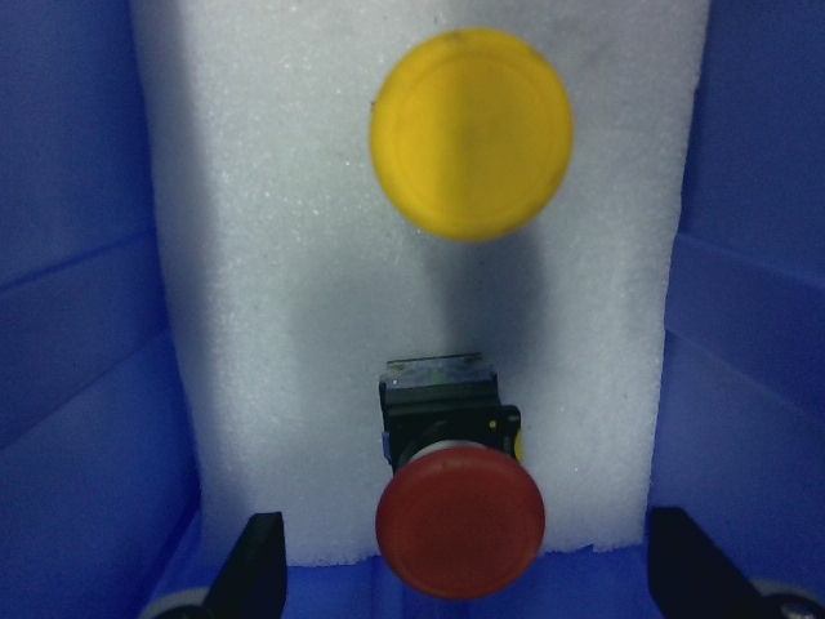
Looking at this photo, what's the depth of the yellow button at column 471, row 133? In cm, please.
around 10.9 centimetres
What's the minimum gripper opening that fits around the yellow button at column 471, row 133? In cm, please.
around 3.8 centimetres
I'd like the distance from the camera to the white foam. In cm, please.
around 19.6 centimetres
